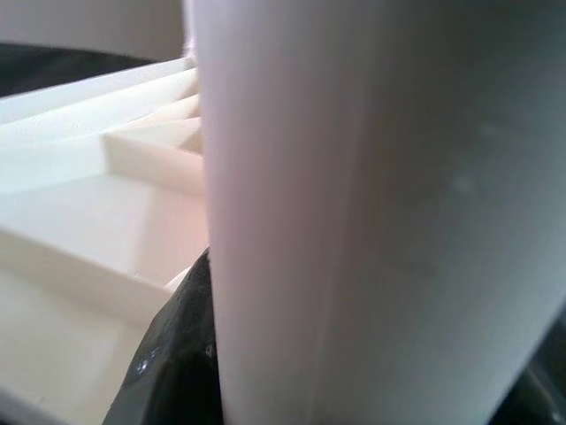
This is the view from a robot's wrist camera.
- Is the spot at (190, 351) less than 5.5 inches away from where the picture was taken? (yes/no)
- yes
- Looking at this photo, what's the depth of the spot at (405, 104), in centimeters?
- 4.3 centimeters
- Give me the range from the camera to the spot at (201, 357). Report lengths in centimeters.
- 6.2 centimeters
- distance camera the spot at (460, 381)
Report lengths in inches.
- 2.4 inches
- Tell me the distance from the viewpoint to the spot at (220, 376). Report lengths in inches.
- 2.7 inches
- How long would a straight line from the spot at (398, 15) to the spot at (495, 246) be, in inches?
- 1.3 inches
